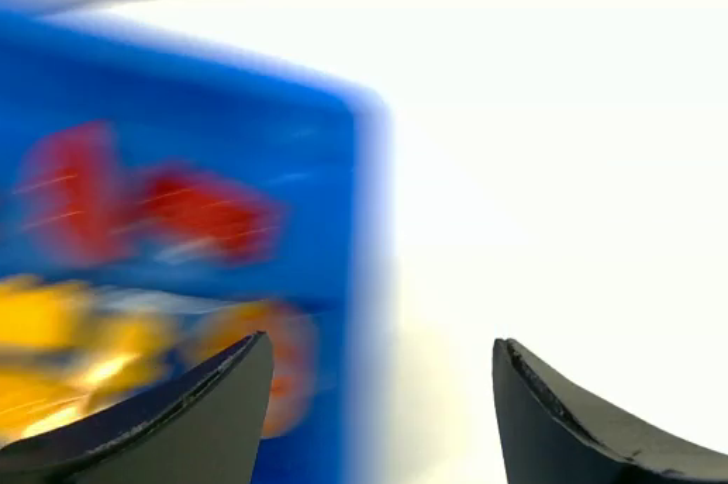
How far laterally do the gripper fingers have to travel to be aligned with the blue container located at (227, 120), in inches? Round it. Format: JSON Use signs: + is right.
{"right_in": -3}
Need depth of the blue container from the camera. Report lengths in inches. Round it. Format: JSON
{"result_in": 11}
